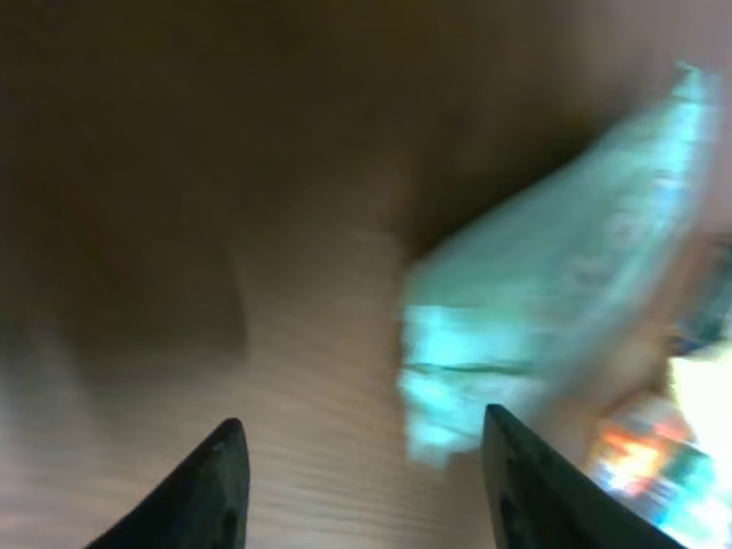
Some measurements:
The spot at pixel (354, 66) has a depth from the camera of 10.1 cm.
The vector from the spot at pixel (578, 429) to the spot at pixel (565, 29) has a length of 23.0 cm.
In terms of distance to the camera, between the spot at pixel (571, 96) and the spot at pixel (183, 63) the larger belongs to the spot at pixel (571, 96).
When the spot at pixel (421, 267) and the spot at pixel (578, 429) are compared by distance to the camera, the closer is the spot at pixel (421, 267).
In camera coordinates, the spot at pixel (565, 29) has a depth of 13.5 cm.
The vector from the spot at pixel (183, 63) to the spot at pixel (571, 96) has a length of 11.7 cm.
